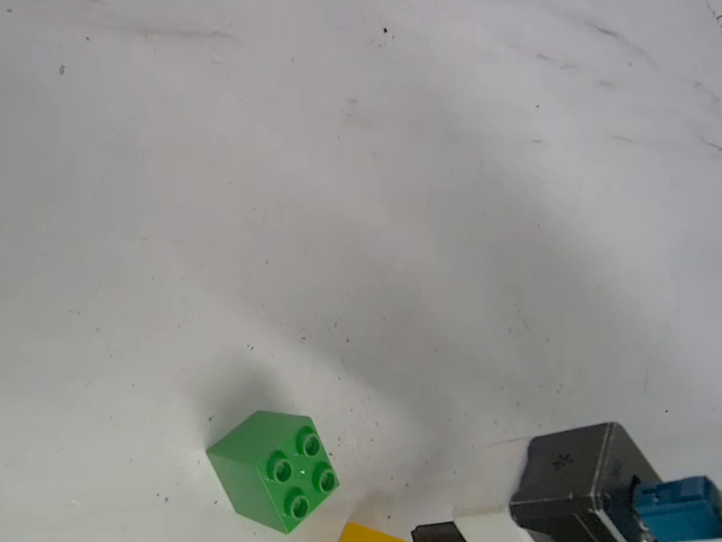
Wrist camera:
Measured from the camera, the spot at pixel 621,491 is 17.0 cm away.
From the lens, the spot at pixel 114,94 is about 22.1 cm away.
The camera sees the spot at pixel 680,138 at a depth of 58.2 cm.
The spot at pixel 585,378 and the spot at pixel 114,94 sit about 36.6 cm from each other.
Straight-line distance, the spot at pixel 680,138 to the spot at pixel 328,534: 46.0 cm.
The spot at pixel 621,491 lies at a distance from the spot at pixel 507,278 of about 23.1 cm.
